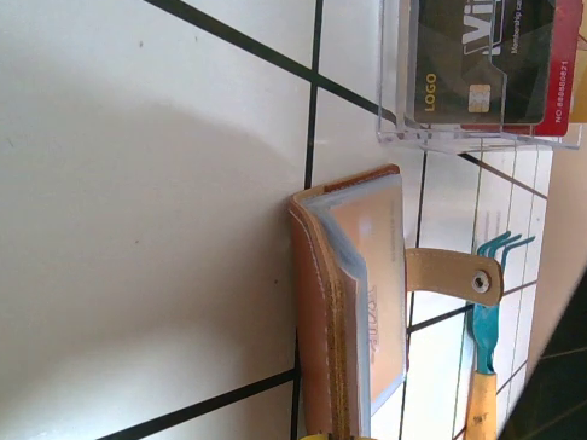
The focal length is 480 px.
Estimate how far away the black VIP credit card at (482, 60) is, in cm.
19.7
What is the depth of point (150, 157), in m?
0.108
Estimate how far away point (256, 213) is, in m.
0.141
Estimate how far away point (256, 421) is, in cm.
15.4
